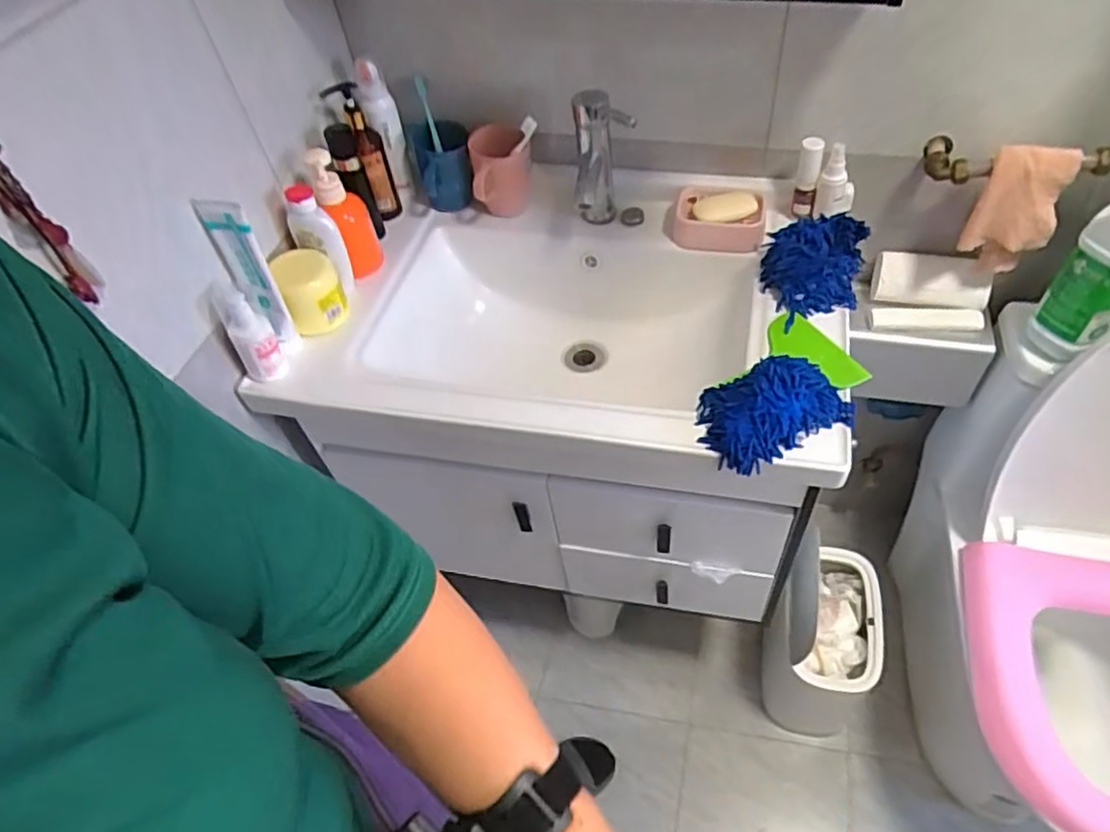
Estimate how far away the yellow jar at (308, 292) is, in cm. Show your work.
Endpoints: (293, 249), (330, 332)
Real span: about 11.3 cm
Span in the image = sqrt((330 - 293)^2 + (332 - 249)^2) = 91 px
Focal length: about 680 px
Depth = focal length * real span / span in the image = 680 * 11.3 / 91 = 84.4 cm
